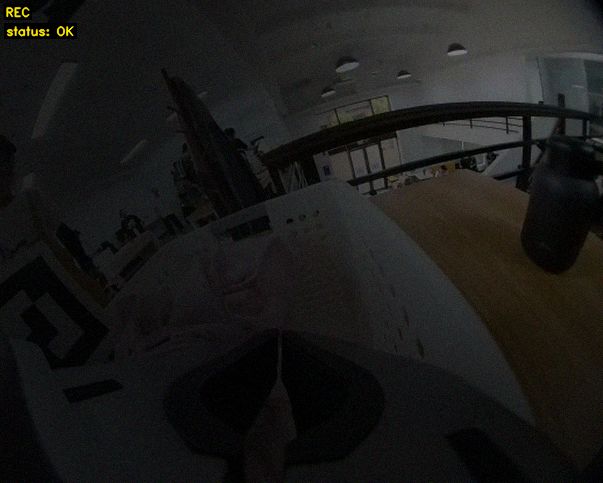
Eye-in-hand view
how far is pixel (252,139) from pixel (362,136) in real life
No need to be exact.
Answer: 5478 mm
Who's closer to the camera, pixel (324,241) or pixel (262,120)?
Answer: pixel (324,241)
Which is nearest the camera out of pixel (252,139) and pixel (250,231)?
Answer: pixel (250,231)
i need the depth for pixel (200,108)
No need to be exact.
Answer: 747 mm
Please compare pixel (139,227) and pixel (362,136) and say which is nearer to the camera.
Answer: pixel (362,136)
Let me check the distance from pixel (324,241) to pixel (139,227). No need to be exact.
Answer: 3907 mm
